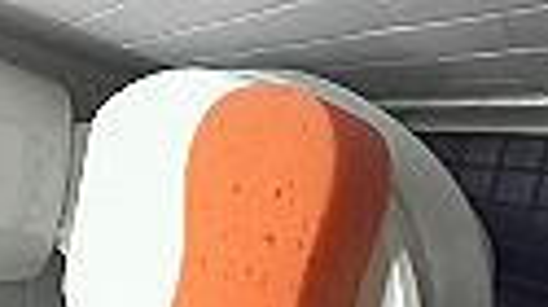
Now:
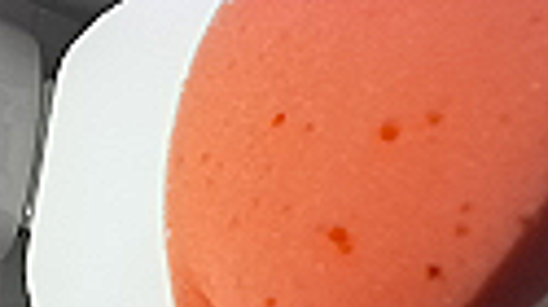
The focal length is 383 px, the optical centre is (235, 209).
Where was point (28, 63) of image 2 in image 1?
[59, 109]
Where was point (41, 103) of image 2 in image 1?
[72, 143]
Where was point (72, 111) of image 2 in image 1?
[100, 154]
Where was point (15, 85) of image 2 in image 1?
[47, 128]
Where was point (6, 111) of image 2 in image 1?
[40, 151]
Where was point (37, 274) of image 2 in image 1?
[72, 286]
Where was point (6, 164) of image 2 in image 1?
[40, 194]
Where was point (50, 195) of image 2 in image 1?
[83, 221]
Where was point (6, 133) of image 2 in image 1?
[40, 169]
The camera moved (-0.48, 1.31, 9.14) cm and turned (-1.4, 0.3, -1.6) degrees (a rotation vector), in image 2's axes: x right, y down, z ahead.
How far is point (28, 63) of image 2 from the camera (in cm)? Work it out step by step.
In image 1: (59, 109)
Lens distortion: small
Corrected for the turn = (59, 109) rotated by (1.4, -0.3, 1.6) degrees = (58, 94)
Disparity in y = 94 - 63 = 31 px
Pixels from centre = 94 - 209 = -115 px
Depth = (focal length × move down - pixels from centre × move ahead) / disparity = (383 × 1.31 - (-115) × 9.14) / 31 = (501.73 - (-1051.1)) / 31 = 1552.83 / 31 = 50.1 cm
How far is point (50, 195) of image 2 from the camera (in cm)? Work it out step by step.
In image 1: (83, 221)
Lens distortion: small
Corrected for the turn = (83, 221) rotated by (1.4, -0.3, 1.6) degrees = (81, 207)
Disparity in x = 81 - 50 = 31 px
Pixels from centre = 81 - 235 = -154 px
Depth = (focal length × move right - pixels from centre × move ahead) / disparity = (383 × (-0.48) - (-154) × 9.14) / 31 = (-183.84 - (-1407.56)) / 31 = 1223.72 / 31 = 39.5 cm
